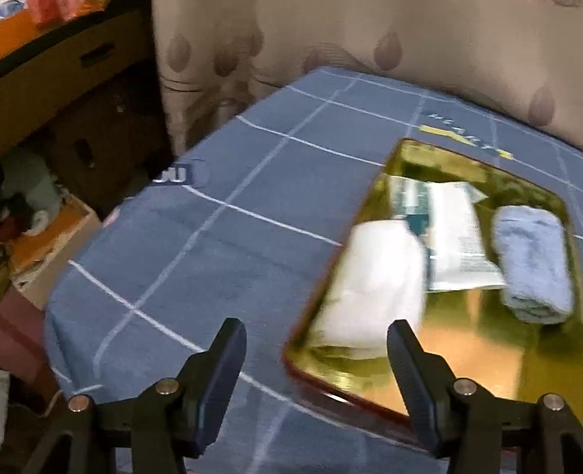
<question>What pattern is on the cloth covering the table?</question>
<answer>It has a grid of pale, broken lines on a dark blue background.</answer>
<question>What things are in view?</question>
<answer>A patterned blue tablecloth, an open box with a gold-coloured inside, a rolled white cloth, a white packet, a bluish-grey bundle and black gripper fingers.</answer>
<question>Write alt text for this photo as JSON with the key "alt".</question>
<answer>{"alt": "An open gold-lined box holding white and bluish-grey items on a blue patterned tablecloth, with black gripper fingers in front"}</answer>
<question>How far from the camera would you say the patterned curtain seen at (424, 18) is? Round it. Tell me briefly.</question>
<answer>15 inches from the camera.</answer>
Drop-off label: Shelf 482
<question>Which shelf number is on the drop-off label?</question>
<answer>Shelf 482</answer>
